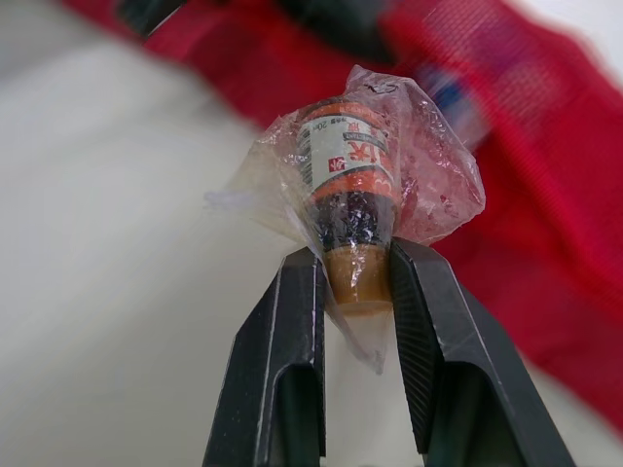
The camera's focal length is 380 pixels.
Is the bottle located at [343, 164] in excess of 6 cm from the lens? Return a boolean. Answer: true
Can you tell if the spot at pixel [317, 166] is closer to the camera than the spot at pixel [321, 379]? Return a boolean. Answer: false
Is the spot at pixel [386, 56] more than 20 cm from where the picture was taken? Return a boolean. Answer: false
